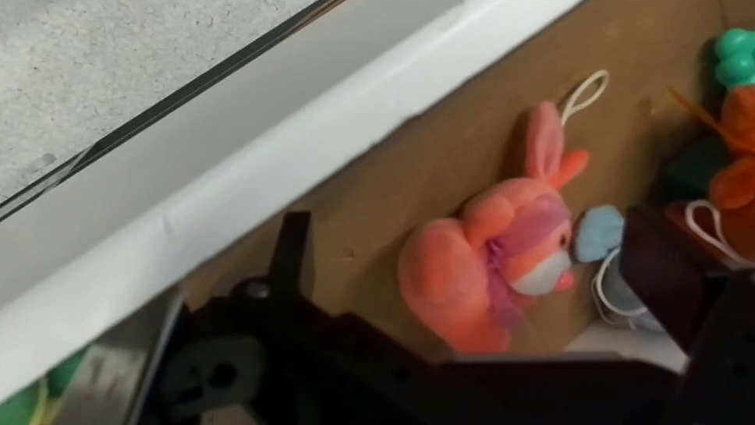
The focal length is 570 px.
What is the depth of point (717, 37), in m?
0.208
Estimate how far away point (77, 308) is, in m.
0.091
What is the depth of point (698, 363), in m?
0.085
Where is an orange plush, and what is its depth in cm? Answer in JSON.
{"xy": [486, 260], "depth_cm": 17.7}
